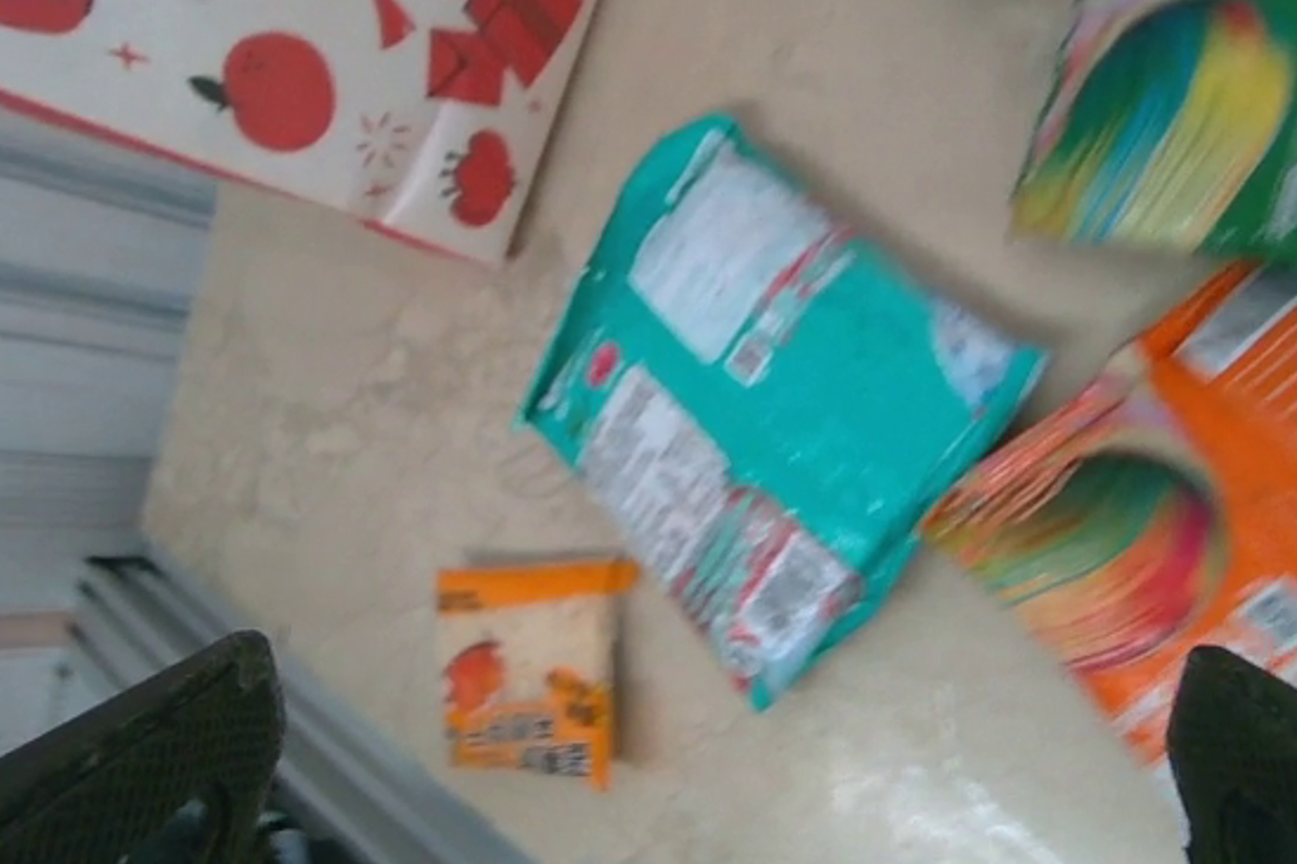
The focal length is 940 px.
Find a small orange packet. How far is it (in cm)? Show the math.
Position in the image: (526, 635)
Edge pixels: (512, 768), (538, 564)
Apparent span = sqrt((538 - 512)^2 + (768 - 564)^2) = 206 px
Actual span ≈ 7.3 cm
Depth = focal length * actual span / apparent span = 940 * 7.3 / 206 = 33.3 cm
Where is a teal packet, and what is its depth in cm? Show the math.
Position in the image: (763, 398)
Edge pixels: (634, 552), (867, 242)
Apparent span = sqrt((867 - 634)^2 + (552 - 242)^2) = 388 px
Actual span ≈ 12.3 cm
Depth = focal length * actual span / apparent span = 940 * 12.3 / 388 = 29.8 cm
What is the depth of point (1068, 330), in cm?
25.2
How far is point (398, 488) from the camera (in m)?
0.424
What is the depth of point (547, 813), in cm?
34.3
